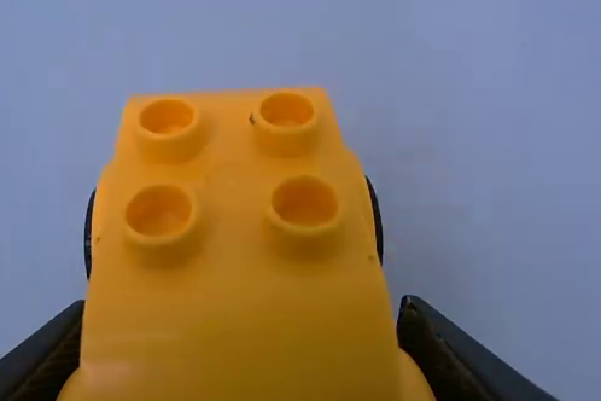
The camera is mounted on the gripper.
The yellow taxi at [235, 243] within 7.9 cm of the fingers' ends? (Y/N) Y
